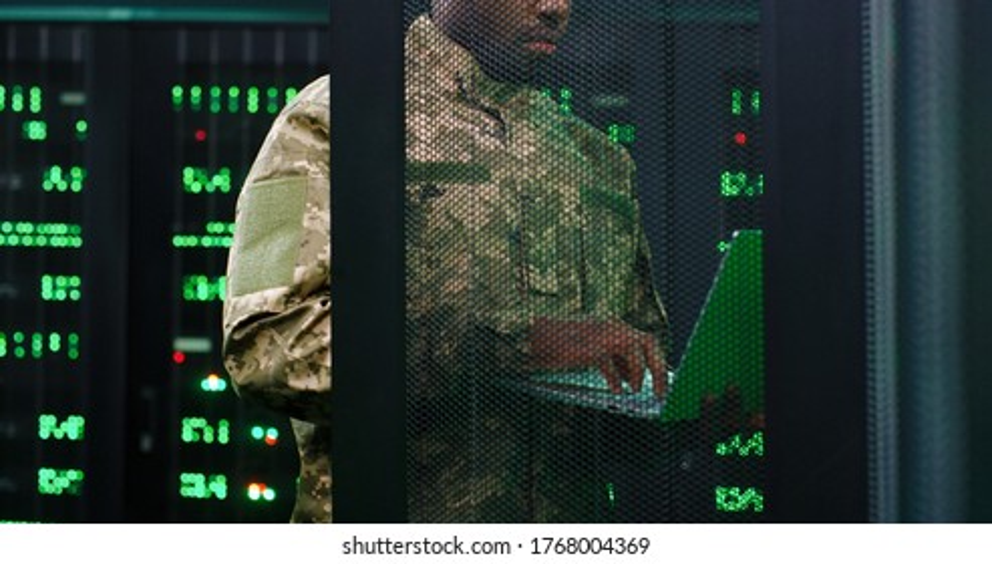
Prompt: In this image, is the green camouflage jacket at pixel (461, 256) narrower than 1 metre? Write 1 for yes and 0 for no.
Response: 1

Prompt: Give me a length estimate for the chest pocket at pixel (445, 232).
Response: Approx. 0.17 metres

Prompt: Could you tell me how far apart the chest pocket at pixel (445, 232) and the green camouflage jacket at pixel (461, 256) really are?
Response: Approx. 0.03 metres

